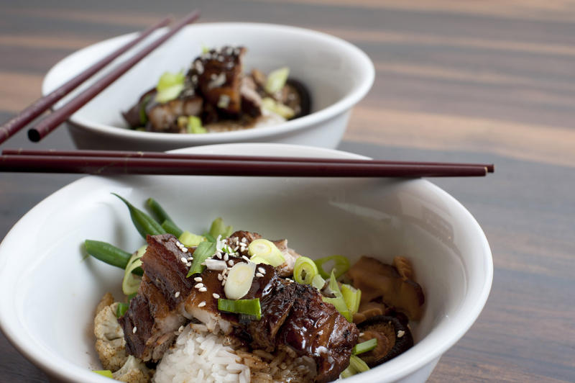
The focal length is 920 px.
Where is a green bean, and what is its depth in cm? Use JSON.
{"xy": [109, 254], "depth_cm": 33.5}
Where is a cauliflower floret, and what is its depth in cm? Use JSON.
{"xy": [109, 337], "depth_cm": 31.9}
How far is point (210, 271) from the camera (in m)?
0.30
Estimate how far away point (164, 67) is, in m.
0.51
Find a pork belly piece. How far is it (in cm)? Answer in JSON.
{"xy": [169, 300], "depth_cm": 30.2}
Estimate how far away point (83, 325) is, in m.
0.32
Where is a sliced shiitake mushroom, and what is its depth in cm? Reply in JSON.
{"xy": [387, 286], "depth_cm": 33.3}
